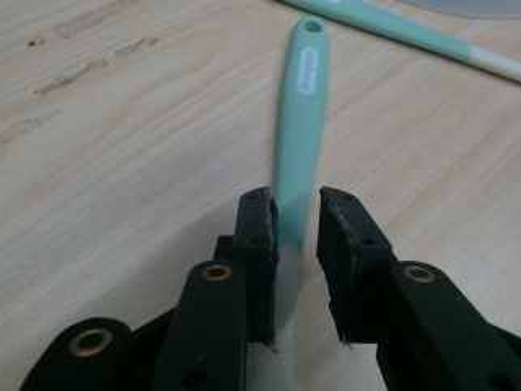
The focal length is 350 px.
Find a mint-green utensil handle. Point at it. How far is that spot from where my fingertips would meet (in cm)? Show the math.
Where the fingertips would meet: pixel (295, 219), depth ≈ 11.4 cm
Mint-green utensil handle: pixel (305, 82), depth ≈ 14.2 cm
Forward = object depth - fingertip depth = 14.2 - 11.4 = 2.8 cm
Right of the fingertips ≈ 0.6 cm
Down from the fingertips ≈ -5.3 cm
Total distance = sqrt(forward^2 + right^2 + down^2) = sqrt(2.8^2 + 0.6^2 + (-5.3)^2) = 6.0 cm
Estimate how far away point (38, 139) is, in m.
0.13
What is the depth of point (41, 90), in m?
0.13
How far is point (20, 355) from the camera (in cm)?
10.0
